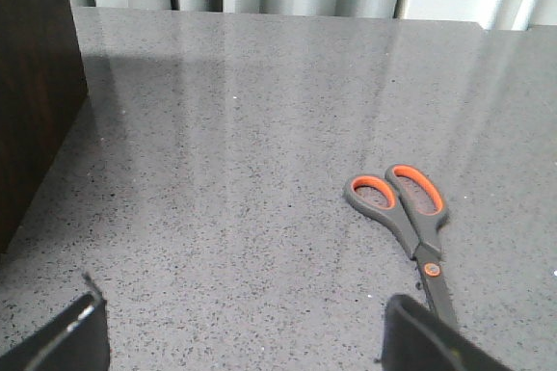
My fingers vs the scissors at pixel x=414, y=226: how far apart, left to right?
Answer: 5.1in to the right
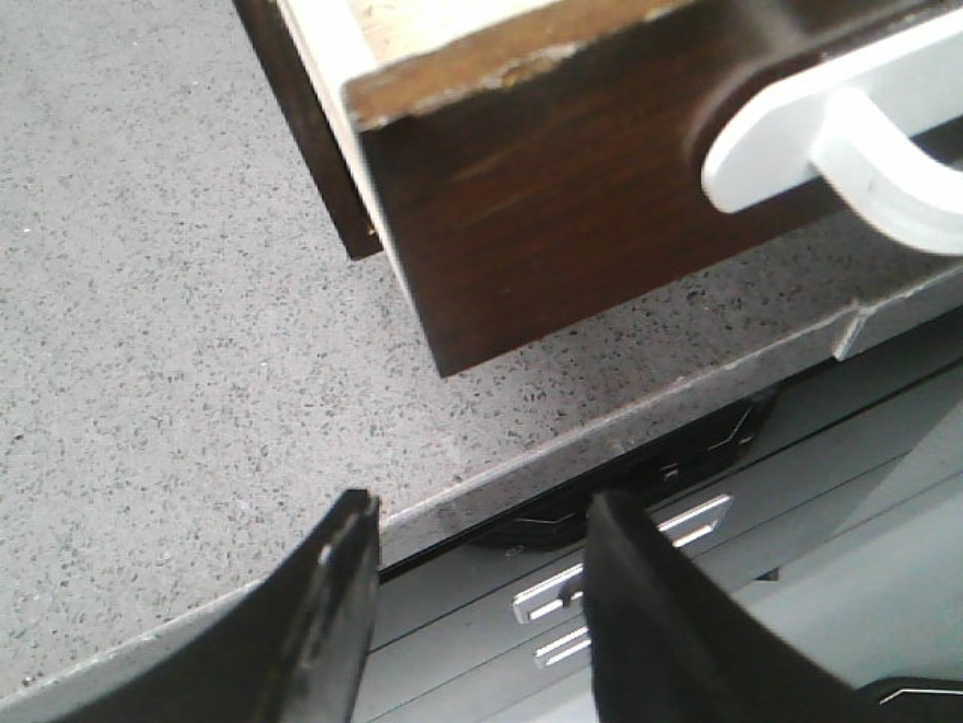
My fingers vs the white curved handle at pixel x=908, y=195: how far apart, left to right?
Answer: 2.5in to the right
